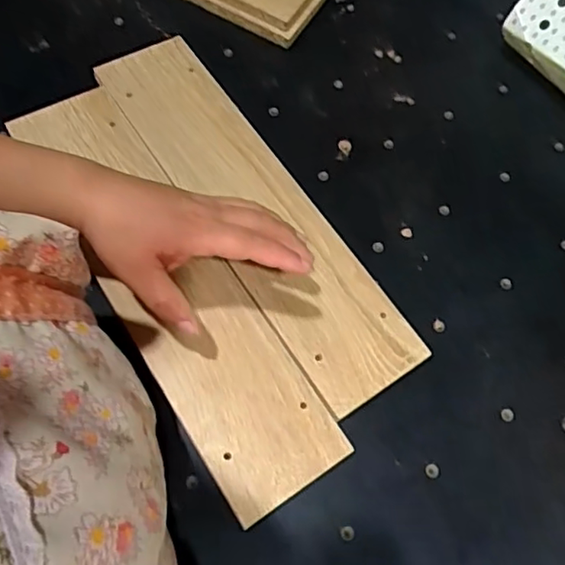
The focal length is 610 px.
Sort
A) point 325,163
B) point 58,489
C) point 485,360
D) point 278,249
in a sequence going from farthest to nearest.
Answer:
point 325,163 → point 485,360 → point 278,249 → point 58,489

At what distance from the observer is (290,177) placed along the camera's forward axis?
1.735 ft

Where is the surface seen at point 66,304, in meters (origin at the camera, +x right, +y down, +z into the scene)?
(-0.116, 0.012, 0.327)

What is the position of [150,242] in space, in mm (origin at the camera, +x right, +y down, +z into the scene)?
(-81, -25, 375)

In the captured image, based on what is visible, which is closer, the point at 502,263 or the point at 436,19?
the point at 502,263

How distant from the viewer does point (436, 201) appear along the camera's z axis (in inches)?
21.67

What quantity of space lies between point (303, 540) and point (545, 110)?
0.47 m

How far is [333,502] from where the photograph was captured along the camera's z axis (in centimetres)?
42.2

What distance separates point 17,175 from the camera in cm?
38.6

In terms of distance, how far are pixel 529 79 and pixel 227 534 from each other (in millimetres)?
525

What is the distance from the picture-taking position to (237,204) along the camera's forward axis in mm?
415

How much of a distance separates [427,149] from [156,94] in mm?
262

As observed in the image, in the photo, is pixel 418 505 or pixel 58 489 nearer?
pixel 58 489

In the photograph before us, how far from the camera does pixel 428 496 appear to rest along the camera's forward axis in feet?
1.43

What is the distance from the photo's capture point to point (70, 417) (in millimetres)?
294

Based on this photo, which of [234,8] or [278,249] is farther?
[234,8]

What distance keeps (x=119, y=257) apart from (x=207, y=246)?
0.06 meters

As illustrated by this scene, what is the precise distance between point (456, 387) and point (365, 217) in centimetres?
16.1

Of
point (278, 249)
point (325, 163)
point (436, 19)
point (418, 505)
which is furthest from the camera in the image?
point (436, 19)

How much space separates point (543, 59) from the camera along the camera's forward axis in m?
0.59

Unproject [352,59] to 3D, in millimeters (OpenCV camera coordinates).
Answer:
(71, -228, 611)

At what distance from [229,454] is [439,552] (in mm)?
157

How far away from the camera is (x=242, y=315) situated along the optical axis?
0.46 m
